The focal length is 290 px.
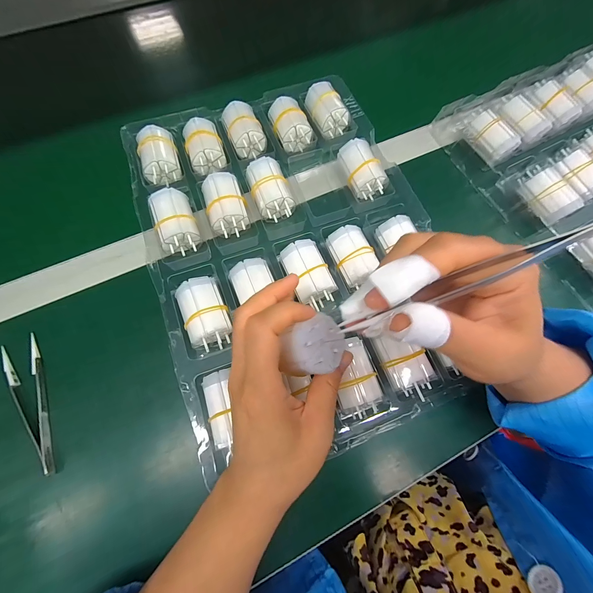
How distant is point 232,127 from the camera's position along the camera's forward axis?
1.100 feet

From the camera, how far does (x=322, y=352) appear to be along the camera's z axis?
0.593ft

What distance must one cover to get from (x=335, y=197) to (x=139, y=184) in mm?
221

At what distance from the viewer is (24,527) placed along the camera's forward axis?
29.2 cm

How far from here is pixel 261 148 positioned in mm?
346

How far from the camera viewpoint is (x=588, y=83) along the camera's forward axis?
37.1cm

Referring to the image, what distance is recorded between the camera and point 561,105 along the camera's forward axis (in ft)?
1.18

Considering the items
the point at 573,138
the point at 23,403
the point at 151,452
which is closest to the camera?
the point at 23,403

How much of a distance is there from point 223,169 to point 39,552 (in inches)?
17.79

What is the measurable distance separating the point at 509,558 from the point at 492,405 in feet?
0.33

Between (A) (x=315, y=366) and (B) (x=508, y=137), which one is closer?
(A) (x=315, y=366)

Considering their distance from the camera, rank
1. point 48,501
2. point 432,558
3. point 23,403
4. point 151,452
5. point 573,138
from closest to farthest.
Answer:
1. point 432,558
2. point 23,403
3. point 48,501
4. point 573,138
5. point 151,452

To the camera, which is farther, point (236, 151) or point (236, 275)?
point (236, 151)

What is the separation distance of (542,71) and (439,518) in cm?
56.4

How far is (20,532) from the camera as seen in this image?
0.29 meters

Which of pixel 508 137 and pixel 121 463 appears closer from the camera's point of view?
pixel 508 137

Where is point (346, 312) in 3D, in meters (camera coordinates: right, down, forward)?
(0.026, 0.008, 0.150)

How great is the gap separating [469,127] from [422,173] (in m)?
0.07

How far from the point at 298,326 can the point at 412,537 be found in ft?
0.67

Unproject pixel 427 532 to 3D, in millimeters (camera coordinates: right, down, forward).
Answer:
(105, 189, 232)

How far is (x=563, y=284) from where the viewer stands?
1.033ft

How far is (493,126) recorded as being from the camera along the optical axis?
1.129ft

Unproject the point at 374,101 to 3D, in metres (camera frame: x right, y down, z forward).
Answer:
(0.306, -0.760, 1.131)
